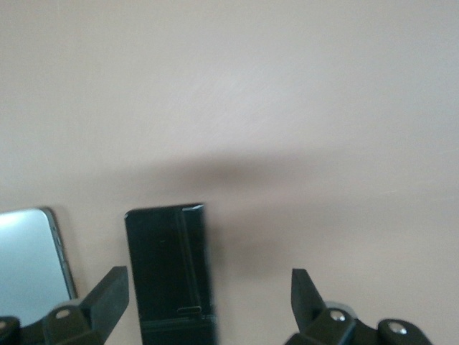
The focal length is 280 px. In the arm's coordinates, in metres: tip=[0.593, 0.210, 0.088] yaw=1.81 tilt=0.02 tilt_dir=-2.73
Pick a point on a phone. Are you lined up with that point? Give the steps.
Phone: pixel (36, 280)
Where the gripper would land: (218, 229)
Gap right in the picture ~ -0.169 m
Gap up in the picture ~ -0.045 m
Picture right, in the arm's axes = (cos(yaw), sin(yaw)) = (cos(1.81), sin(1.81)) = (-0.237, 0.972)
Picture up, in the arm's axes = (-sin(yaw), cos(yaw)) = (-0.972, -0.237)
Move = gap right * picture right + gap up * picture up = -0.169 * (-0.237, 0.972) + (-0.045) * (-0.972, -0.237) = (0.084, -0.154) m
Goal = tip + move = (0.593, 0.210) + (0.084, -0.154) = (0.677, 0.056) m
Length of the move = sqrt(0.084**2 + (-0.154)**2) = 0.175 m
Lined up (within 0.02 m)? 0.175 >= 0.02, so no
